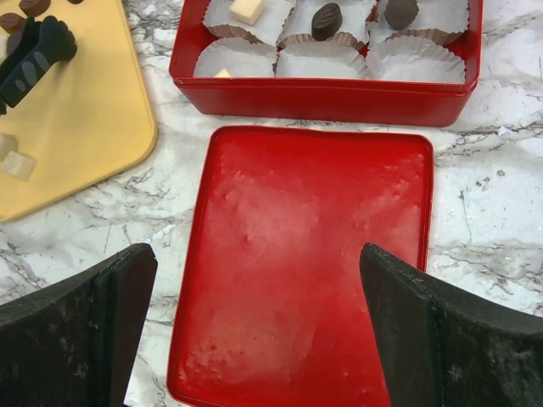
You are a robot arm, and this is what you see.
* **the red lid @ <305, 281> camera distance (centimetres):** 31.3
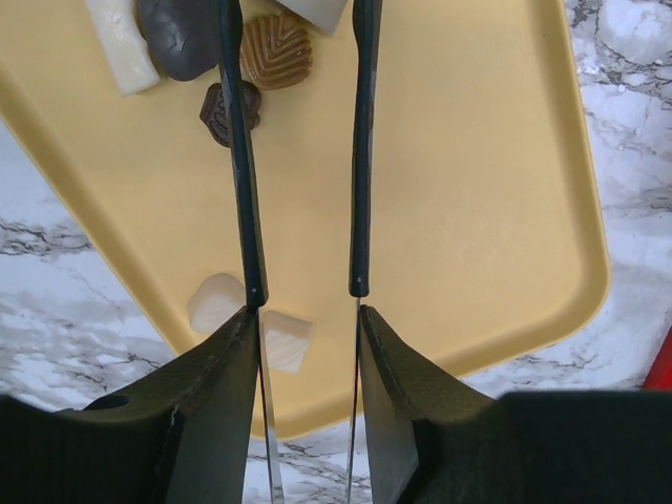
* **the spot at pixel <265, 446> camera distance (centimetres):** 28.4
